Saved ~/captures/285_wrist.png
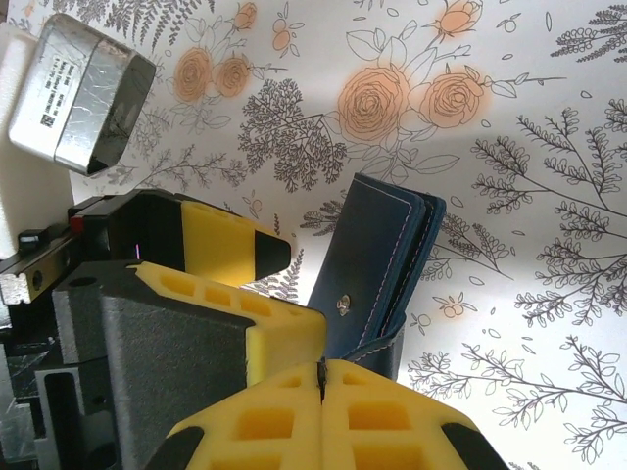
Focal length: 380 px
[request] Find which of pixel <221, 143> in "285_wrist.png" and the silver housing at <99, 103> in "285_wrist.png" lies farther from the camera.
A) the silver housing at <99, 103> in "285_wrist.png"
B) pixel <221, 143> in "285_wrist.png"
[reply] B
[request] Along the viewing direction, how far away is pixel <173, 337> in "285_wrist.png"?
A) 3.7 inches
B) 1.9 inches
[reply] A
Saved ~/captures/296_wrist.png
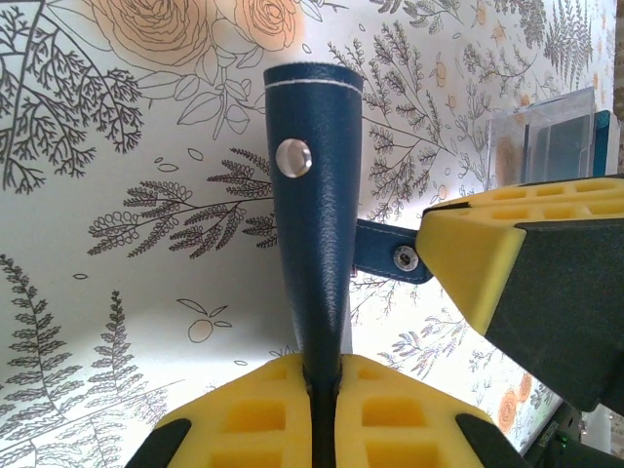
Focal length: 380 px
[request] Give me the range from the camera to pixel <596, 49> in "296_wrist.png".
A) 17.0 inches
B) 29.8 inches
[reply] A
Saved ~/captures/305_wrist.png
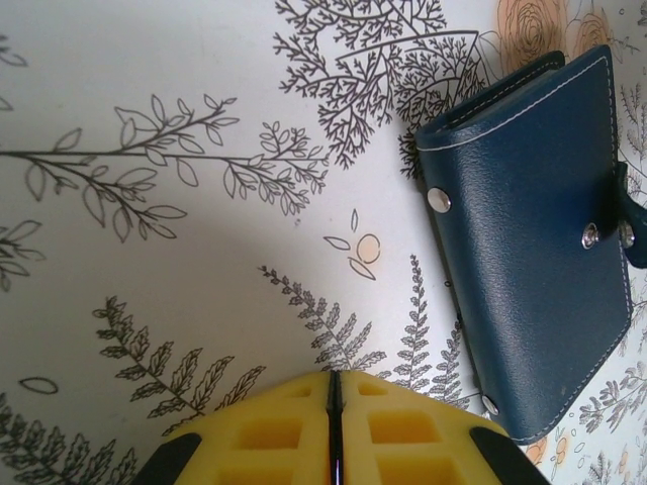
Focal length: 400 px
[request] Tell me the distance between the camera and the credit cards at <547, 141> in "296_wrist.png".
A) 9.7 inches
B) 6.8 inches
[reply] A
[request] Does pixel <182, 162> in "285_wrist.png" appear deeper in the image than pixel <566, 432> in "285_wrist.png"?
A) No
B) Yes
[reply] B
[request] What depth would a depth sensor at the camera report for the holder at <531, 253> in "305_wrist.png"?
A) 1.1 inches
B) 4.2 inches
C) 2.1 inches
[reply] B
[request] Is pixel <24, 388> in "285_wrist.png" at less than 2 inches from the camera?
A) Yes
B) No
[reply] B
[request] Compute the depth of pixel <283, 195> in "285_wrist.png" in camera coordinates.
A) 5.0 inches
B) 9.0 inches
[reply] B
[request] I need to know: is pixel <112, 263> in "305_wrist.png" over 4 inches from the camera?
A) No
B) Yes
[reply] A
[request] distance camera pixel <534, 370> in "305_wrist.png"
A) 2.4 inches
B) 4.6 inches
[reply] B
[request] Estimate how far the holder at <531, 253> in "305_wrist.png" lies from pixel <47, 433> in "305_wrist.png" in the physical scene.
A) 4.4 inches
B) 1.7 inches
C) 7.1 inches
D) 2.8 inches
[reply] A
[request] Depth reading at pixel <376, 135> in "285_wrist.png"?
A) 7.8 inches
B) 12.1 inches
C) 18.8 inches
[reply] A
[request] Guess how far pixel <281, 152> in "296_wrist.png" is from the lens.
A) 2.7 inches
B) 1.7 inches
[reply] A
